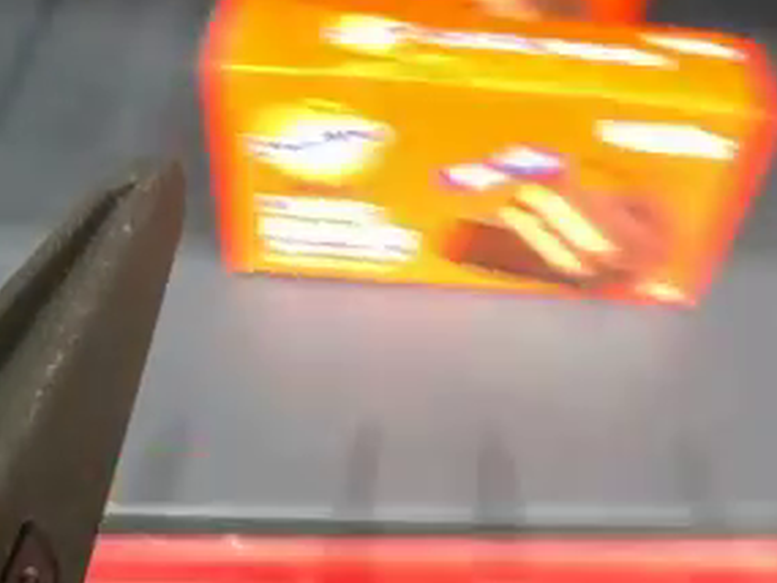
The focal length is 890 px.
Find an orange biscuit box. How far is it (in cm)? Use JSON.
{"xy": [492, 153], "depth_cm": 30.4}
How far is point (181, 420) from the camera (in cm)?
29.6
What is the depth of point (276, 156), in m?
0.305
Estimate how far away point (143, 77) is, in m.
0.416
